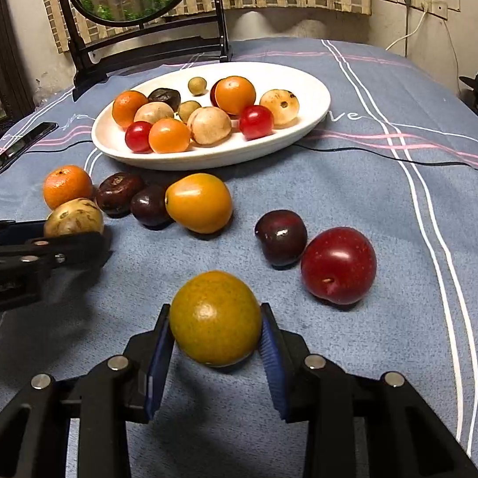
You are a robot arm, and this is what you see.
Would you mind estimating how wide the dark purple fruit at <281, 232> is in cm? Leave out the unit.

2.6

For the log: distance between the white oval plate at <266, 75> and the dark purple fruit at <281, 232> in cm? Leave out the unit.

27.2

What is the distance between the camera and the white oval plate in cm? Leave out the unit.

30.5

